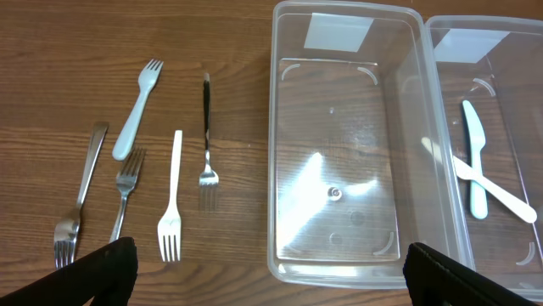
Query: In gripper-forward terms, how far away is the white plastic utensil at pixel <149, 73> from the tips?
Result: 33.5 cm
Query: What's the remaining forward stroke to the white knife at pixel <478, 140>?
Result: 28.7 cm
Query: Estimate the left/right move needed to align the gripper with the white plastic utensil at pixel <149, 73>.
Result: 17.8 cm left
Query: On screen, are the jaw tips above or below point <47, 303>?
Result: above
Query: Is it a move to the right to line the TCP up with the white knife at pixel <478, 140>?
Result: yes
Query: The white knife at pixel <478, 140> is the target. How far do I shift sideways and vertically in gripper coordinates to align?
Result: 29.2 cm right; 8.1 cm down
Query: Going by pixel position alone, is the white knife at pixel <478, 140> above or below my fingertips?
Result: above
